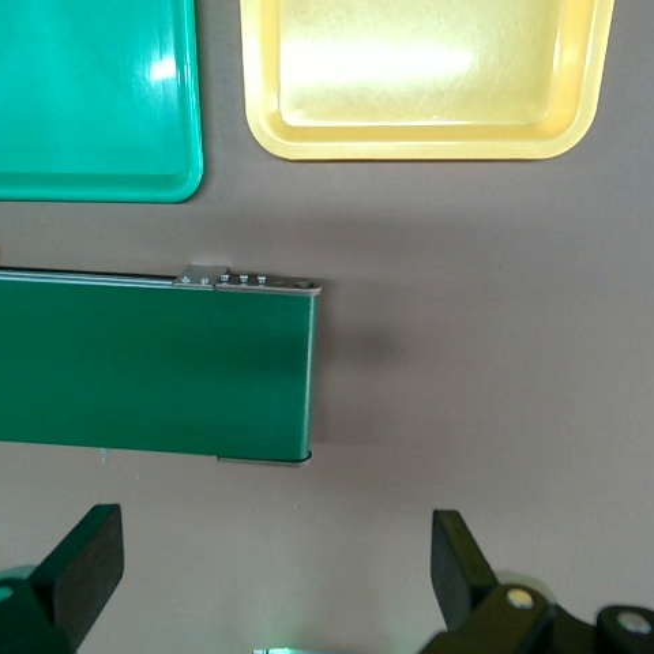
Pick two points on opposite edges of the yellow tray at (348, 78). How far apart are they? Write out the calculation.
Actual span ≈ 26.4 cm
Edges: (245, 79), (600, 79)
Span in pixels = 600 - 245 = 355 px
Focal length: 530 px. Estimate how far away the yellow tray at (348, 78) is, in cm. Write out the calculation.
Distance from the camera = focal length * actual span / span in pixels = 530 * 26.4 / 355 = 39.4 cm
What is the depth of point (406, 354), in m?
0.495
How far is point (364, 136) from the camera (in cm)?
41.5
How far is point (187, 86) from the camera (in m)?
0.407
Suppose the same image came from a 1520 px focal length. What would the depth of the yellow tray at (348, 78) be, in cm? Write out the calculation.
Distance from the camera = focal length * actual span / span in pixels = 1520 * 26.4 / 355 = 113.0 cm
